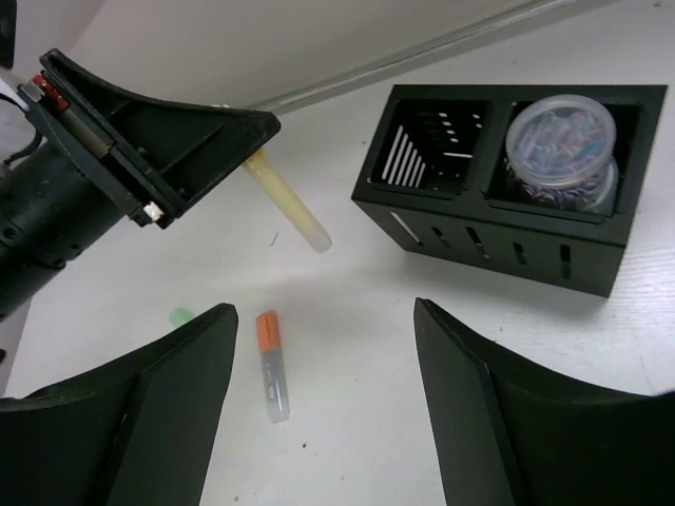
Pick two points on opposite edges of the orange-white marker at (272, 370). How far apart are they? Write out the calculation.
True span ≈ 11.9 cm
Endpoints: (265, 312), (279, 421)
Apparent span = √((279 - 265)² + (421 - 312)²) = 110 px
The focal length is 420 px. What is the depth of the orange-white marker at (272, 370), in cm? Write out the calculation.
Distance = focal length · true span / apparent span = 420 · 11.9 / 110 = 45.4 cm
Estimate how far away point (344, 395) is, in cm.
42.1
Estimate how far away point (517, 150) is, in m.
0.265
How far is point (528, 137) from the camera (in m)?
0.264
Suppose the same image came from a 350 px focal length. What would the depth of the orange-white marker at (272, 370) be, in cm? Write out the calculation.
Distance = focal length · true span / apparent span = 350 · 11.9 / 110 = 37.9 cm
